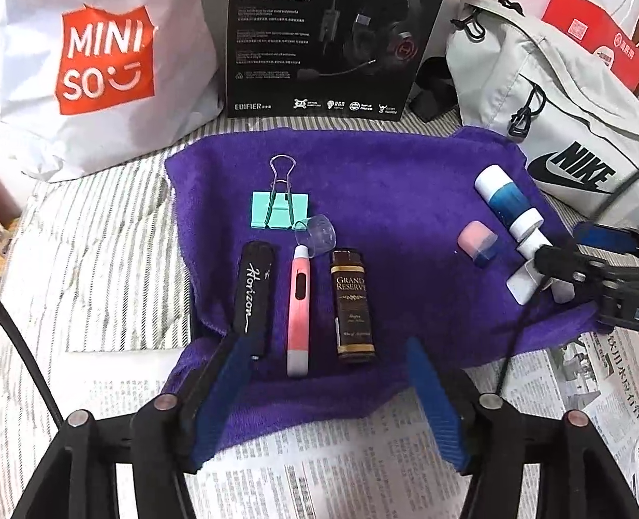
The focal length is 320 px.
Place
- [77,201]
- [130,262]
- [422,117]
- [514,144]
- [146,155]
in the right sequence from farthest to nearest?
[422,117] → [514,144] → [146,155] → [77,201] → [130,262]

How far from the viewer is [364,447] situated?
16.4 centimetres

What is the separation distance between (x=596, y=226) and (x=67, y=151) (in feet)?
1.484

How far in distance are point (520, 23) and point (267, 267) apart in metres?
0.352

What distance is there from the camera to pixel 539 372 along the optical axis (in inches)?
7.91

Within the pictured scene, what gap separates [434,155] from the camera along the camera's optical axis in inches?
11.53

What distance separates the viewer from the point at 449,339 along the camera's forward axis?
20.6 cm

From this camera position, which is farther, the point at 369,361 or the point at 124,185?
the point at 124,185

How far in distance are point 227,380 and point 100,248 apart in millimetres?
199

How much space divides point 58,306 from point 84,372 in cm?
6.3

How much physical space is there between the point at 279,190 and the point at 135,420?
0.212 metres

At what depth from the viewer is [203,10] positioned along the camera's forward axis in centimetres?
19.8

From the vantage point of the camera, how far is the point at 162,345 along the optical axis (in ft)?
0.601

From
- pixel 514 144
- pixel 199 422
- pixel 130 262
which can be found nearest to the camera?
pixel 199 422

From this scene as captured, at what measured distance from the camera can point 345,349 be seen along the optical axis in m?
0.183

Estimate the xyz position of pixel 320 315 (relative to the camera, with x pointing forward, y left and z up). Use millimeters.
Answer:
(205, 0, -36)

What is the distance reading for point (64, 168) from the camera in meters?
0.233

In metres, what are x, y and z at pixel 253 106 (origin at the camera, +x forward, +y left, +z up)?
(0.313, 0.073, 0.167)

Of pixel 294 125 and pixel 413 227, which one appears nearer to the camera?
pixel 413 227

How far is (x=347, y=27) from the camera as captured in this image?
25.0cm

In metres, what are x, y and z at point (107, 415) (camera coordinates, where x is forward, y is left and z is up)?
(0.146, 0.131, -0.096)

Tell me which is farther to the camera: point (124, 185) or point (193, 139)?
point (193, 139)

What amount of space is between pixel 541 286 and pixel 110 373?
12.54 inches
